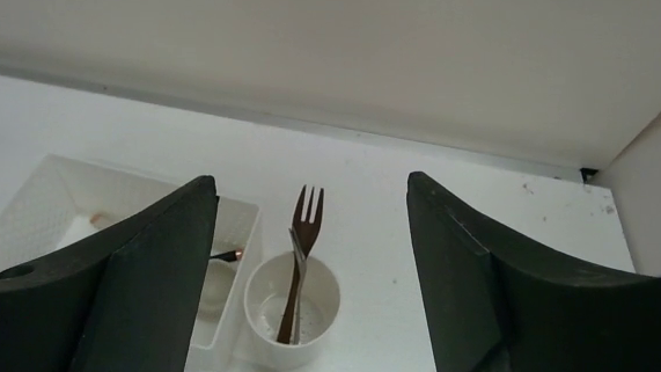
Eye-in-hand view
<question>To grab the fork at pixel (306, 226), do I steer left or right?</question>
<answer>left</answer>
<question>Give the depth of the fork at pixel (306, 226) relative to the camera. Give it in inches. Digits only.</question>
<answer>15</answer>
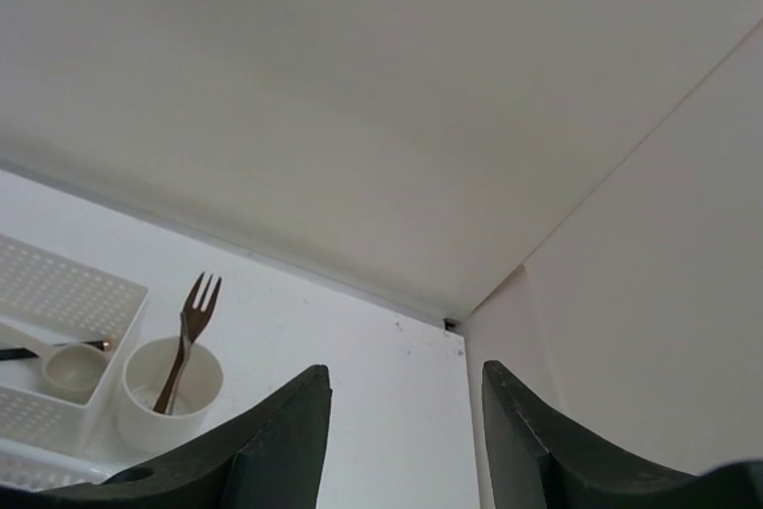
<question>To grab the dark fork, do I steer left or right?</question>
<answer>left</answer>
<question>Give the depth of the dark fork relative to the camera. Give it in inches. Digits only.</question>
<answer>17</answer>
